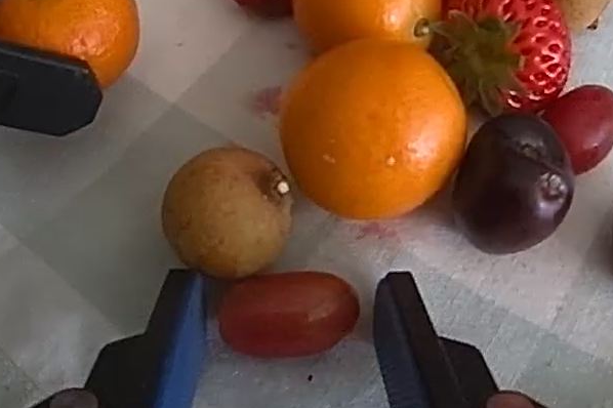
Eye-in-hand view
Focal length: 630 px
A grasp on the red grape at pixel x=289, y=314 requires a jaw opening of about 0.7 in.
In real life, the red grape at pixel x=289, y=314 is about 1.1 in long.
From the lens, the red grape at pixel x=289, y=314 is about 4.5 in away.
